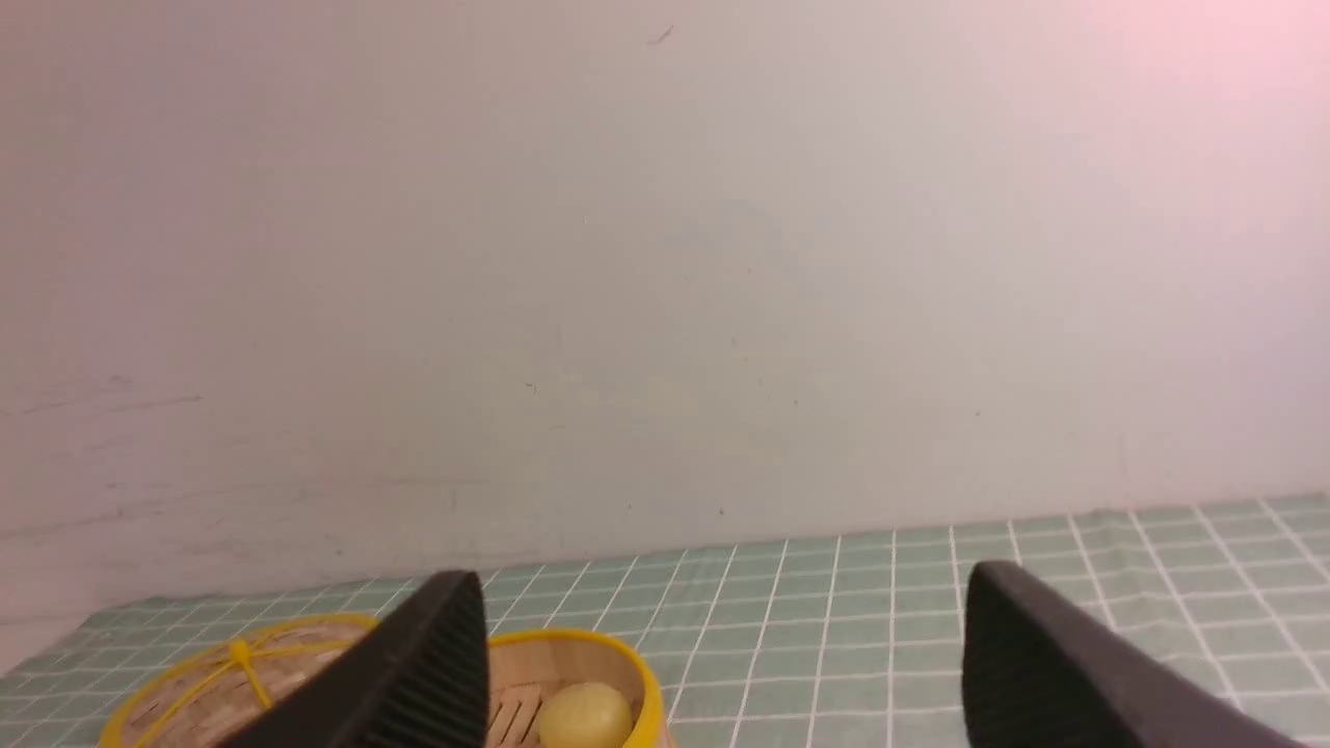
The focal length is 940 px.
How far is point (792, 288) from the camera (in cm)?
78.3
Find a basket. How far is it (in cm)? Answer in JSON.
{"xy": [542, 661], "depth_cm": 65.3}
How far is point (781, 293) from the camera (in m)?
0.787
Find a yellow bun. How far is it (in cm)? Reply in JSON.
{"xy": [584, 720], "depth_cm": 54.1}
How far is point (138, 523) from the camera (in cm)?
102.8
